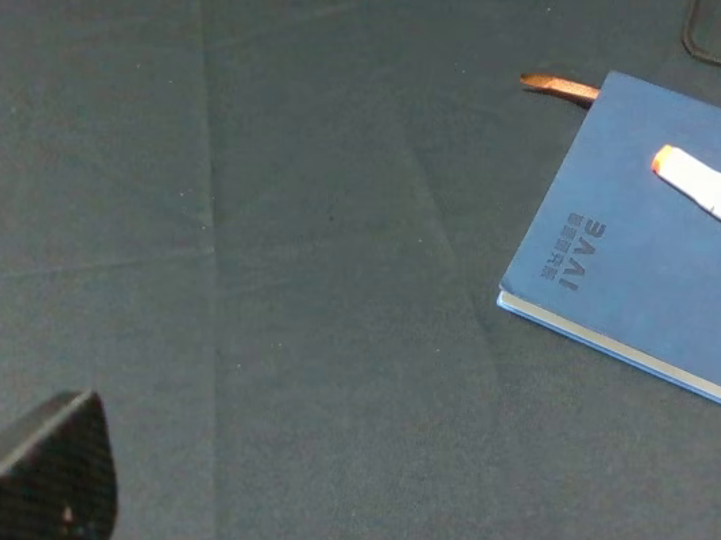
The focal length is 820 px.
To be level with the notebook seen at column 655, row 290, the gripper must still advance 9.2 in.
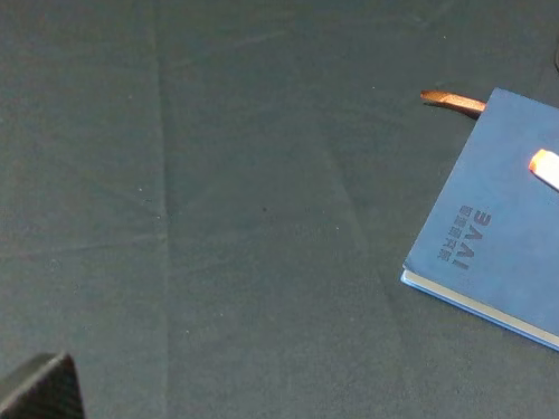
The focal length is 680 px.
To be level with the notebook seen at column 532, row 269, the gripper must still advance 9.2 in.
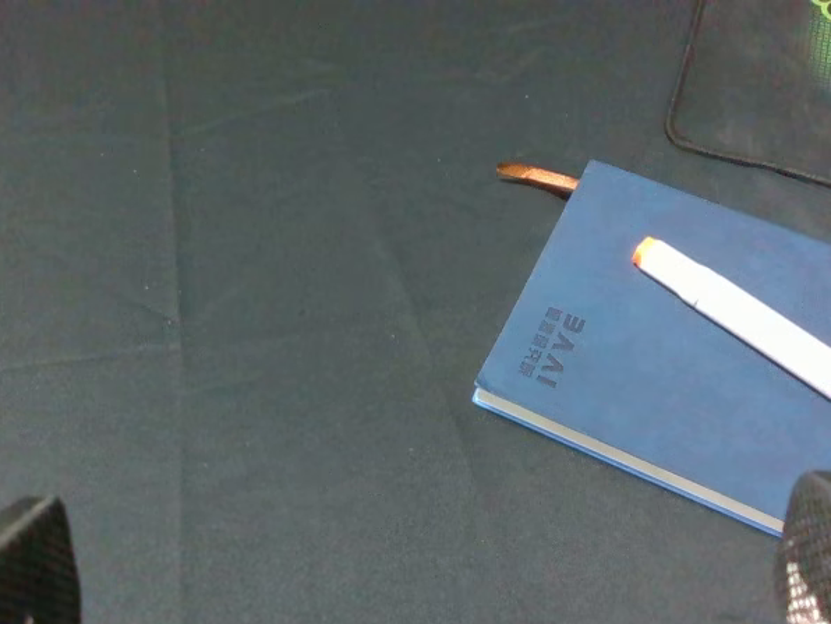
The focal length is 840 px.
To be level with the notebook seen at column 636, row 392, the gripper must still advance 9.2 in.
